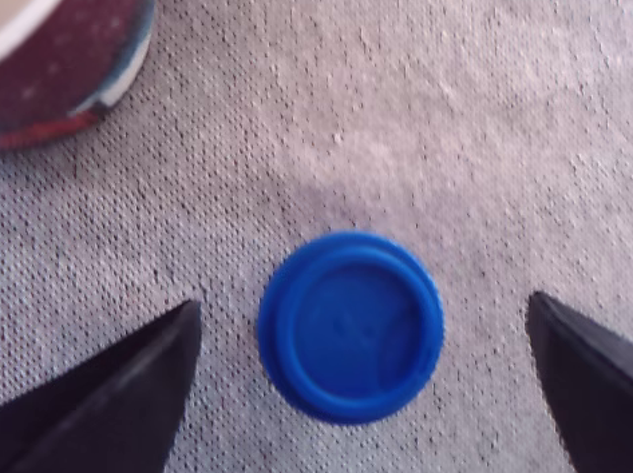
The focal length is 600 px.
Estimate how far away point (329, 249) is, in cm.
11.5
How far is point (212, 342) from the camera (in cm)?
15.1
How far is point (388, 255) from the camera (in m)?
0.116
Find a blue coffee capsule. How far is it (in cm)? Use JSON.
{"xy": [351, 328], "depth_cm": 11.5}
